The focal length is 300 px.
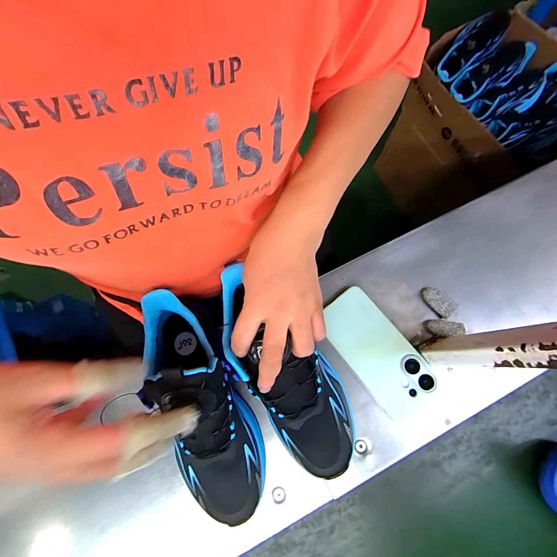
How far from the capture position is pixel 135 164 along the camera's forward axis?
6.48 inches

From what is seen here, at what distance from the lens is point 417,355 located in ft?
1.22

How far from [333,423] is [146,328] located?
0.22 m

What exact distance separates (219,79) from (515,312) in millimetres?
461

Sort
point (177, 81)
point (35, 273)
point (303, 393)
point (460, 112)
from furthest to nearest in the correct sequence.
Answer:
point (35, 273) → point (460, 112) → point (303, 393) → point (177, 81)

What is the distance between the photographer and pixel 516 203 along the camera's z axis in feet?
1.54

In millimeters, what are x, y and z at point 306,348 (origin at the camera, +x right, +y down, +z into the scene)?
(24, 60, 259)

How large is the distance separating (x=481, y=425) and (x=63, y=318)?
38.10 inches

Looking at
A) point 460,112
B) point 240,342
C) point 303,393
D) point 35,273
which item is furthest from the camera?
point 35,273

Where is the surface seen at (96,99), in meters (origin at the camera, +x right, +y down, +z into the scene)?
(-0.079, -0.078, 0.130)

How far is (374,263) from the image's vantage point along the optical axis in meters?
0.41

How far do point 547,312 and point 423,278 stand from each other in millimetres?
173

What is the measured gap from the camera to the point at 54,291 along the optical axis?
3.636 feet

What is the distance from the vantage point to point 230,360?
0.932ft

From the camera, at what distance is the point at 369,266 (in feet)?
1.36

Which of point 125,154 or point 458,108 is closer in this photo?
point 125,154

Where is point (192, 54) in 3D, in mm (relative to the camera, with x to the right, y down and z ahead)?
(-39, -102, 137)

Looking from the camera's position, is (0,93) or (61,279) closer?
(0,93)

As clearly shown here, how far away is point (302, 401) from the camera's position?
0.30 meters

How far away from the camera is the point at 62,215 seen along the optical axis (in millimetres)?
166

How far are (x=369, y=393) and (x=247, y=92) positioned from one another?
33.7 centimetres

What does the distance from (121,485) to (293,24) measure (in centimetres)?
45.5

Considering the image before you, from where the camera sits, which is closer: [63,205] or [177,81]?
[177,81]
